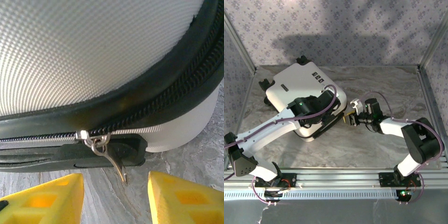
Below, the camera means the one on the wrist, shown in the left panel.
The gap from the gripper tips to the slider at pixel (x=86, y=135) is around thirty-six millimetres.
